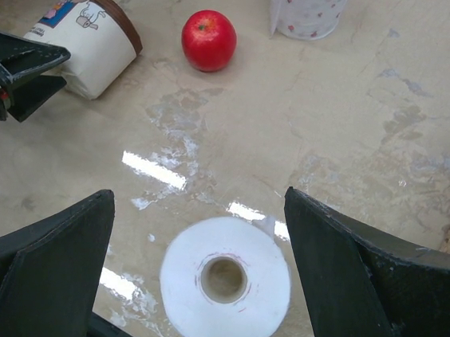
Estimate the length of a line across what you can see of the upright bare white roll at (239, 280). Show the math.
Real span ≈ 10.9 cm
Edges: (159, 280), (290, 280)
Span in the image = 290 - 159 = 131 px
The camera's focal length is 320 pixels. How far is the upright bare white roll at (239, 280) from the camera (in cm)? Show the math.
Distance from the camera = focal length × real span / span in the image = 320 × 10.9 / 131 = 26.6 cm
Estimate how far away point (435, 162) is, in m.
0.389
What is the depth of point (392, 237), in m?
0.088
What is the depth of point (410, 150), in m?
0.397
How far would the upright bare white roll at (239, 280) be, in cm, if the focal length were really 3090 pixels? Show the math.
Distance from the camera = focal length × real span / span in the image = 3090 × 10.9 / 131 = 257.1 cm
